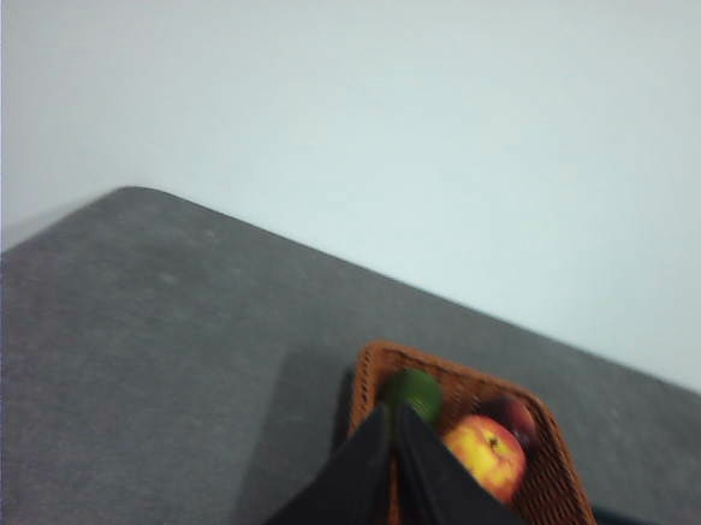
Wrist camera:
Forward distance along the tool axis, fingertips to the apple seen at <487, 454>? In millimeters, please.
approx. 225 millimeters
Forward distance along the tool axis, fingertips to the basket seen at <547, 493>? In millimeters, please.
approx. 255 millimeters
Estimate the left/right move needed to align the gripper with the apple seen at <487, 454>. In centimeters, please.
right by 6.7 centimeters
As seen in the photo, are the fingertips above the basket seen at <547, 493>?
yes
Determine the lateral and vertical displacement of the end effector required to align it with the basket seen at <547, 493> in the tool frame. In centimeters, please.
right by 12.4 centimeters and down by 24.1 centimeters
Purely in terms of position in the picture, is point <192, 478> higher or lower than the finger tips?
lower
